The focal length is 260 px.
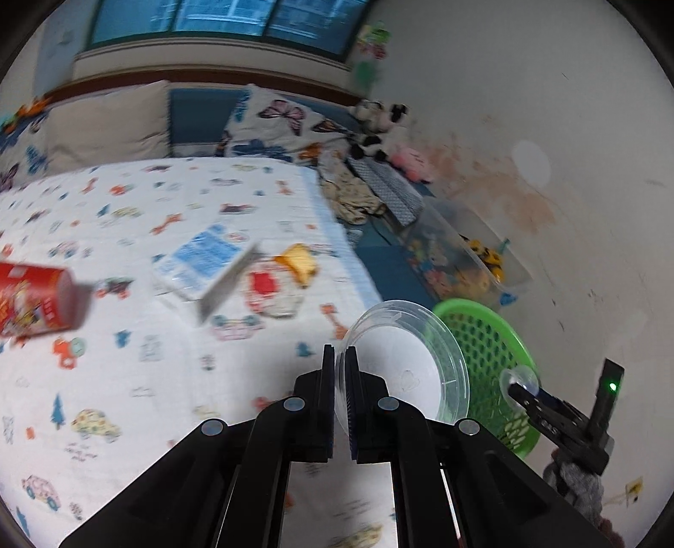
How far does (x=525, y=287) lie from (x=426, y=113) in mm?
973

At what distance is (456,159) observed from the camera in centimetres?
102.6

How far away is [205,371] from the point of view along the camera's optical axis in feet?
0.642

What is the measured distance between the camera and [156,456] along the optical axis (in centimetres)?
12.7

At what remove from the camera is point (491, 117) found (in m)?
0.827

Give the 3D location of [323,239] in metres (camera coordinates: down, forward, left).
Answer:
(-0.051, 0.383, 0.020)

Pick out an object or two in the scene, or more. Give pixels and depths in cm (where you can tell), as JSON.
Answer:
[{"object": "orange scrap", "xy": [300, 261], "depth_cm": 30.7}, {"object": "red paper cup", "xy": [34, 300]}, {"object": "blue-and-white carton", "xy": [205, 261], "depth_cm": 22.7}, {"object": "green mesh basket", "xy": [486, 339]}, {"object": "crumpled wrapper", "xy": [269, 291], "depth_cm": 23.4}, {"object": "cartoon-print sheet", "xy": [145, 381], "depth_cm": 16.4}]

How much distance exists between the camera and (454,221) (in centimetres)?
104.9

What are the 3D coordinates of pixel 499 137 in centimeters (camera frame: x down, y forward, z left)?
(-56.9, 82.3, -66.3)

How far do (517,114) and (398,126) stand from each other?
58.3cm

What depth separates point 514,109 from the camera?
0.721 meters

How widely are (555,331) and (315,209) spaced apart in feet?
3.025

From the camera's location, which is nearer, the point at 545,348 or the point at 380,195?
the point at 545,348

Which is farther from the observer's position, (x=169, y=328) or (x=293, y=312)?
(x=293, y=312)

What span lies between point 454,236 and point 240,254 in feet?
2.270

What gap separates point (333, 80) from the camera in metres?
1.601

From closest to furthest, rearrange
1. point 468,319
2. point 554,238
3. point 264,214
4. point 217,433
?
point 217,433
point 264,214
point 468,319
point 554,238

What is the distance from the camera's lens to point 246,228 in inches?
13.53
